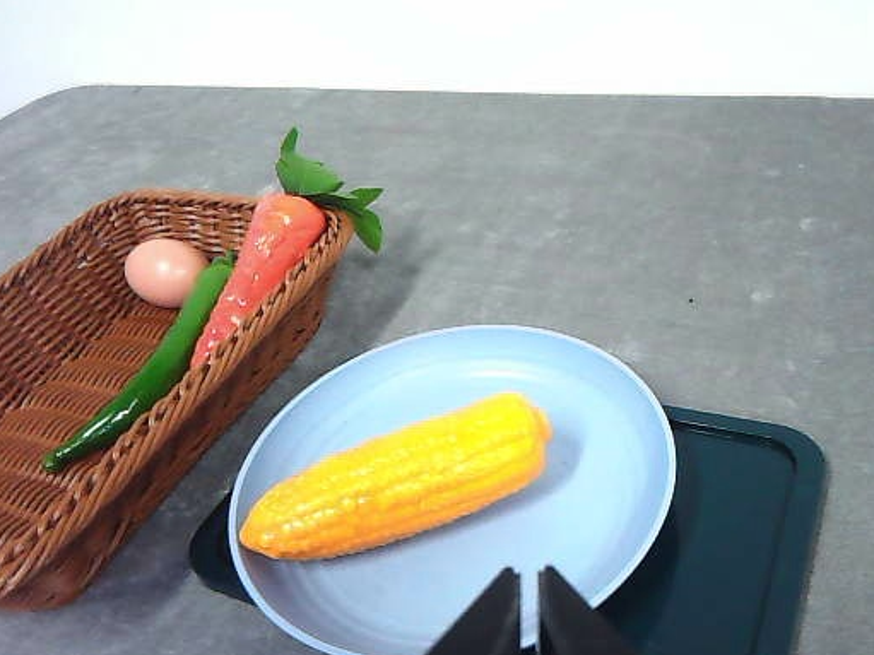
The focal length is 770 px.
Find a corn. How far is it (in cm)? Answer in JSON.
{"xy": [401, 477], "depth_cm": 31.8}
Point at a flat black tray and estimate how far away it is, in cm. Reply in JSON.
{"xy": [743, 561], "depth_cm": 32.2}
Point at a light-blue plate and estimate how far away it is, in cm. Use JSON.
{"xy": [623, 445], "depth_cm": 36.3}
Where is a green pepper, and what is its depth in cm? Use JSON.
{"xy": [144, 382], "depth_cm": 42.7}
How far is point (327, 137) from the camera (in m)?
0.700
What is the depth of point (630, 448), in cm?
35.9
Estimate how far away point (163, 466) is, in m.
0.375
